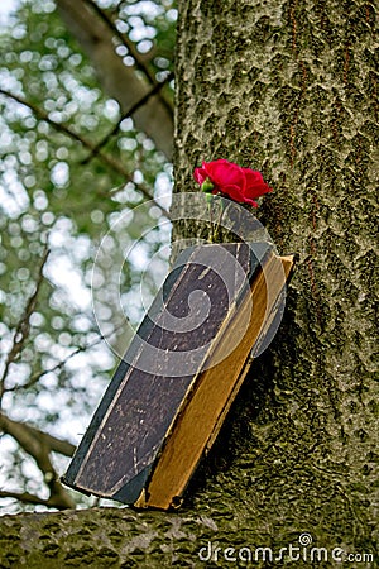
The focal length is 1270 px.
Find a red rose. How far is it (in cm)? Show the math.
Location: (231, 181)
Edges: (195, 170), (269, 191)
Apparent size = √((269 − 195)² + (191 − 170)²) = 77 px
Physical size ≈ 5.9 cm
Distance from the camera = focal length × physical size ÷ apparent size = 1270 × 5.9 ÷ 77 = 97.3 cm
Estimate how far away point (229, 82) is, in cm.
109.1
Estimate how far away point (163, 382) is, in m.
0.918
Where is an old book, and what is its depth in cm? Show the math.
Location: (182, 374)
Edges: (109, 496), (260, 243)
Apparent size = √((260 − 109)² + (496 − 243)²) = 295 px
Physical size ≈ 21.4 cm
Distance from the camera = focal length × physical size ÷ apparent size = 1270 × 21.4 ÷ 295 = 92.1 cm
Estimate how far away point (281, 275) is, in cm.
94.7
